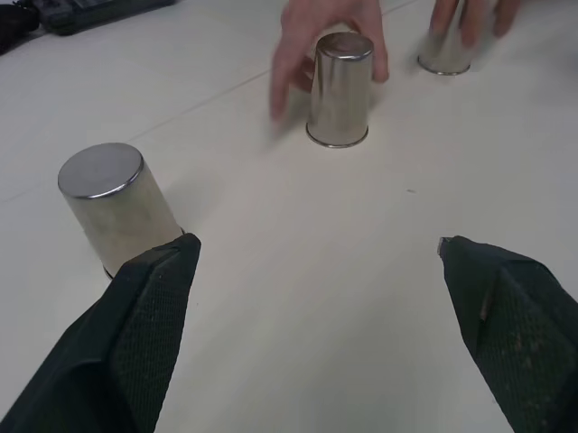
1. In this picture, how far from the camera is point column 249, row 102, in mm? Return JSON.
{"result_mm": 362}
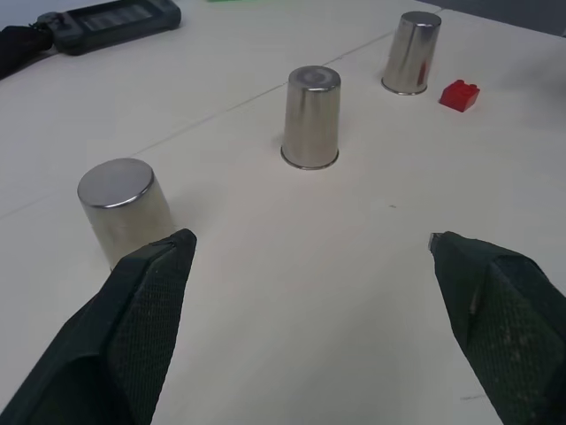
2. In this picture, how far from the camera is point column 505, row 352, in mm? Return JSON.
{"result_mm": 68}
